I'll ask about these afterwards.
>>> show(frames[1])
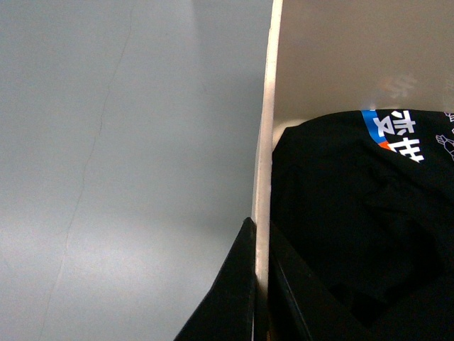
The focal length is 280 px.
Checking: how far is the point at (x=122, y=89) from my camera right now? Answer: about 37.3 centimeters
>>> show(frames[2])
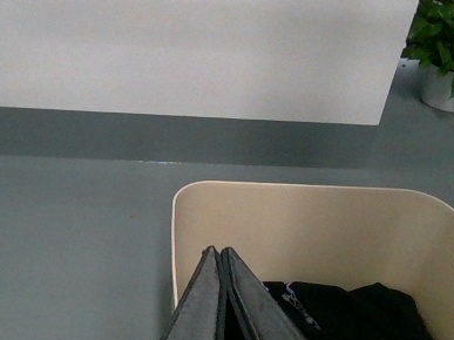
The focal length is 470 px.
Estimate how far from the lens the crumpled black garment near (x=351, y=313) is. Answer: about 67.1 centimeters
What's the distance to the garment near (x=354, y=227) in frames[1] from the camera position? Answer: about 25.9 centimeters
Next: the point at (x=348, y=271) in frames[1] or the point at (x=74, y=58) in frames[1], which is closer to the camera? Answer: the point at (x=348, y=271) in frames[1]
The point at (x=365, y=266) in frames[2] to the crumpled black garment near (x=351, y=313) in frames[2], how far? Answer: about 7.4 centimeters
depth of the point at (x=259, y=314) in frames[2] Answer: about 7.7 centimeters
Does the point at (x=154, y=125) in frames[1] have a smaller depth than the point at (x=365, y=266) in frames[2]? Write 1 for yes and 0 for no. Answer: 1
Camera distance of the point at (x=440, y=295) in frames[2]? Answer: about 64.2 centimeters
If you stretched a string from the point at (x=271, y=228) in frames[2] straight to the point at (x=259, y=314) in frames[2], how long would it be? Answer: about 57.4 centimeters
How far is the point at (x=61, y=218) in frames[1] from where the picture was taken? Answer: about 33.1 centimeters
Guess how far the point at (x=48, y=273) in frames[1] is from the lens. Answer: about 31.4 centimeters
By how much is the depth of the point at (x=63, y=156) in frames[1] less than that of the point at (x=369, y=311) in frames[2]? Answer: 30.9 centimeters
